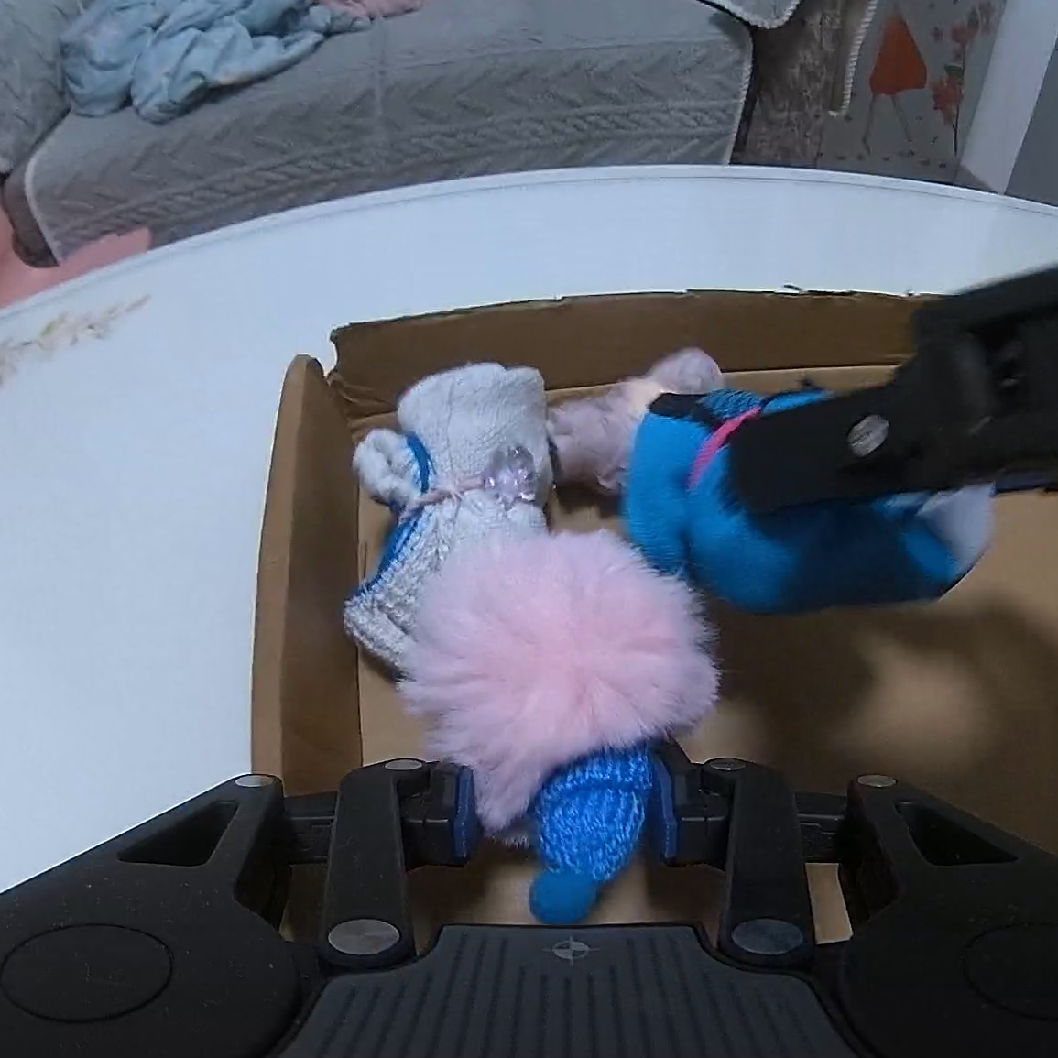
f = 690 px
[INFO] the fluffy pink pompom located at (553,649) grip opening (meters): 0.056
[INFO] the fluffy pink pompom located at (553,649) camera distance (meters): 0.126
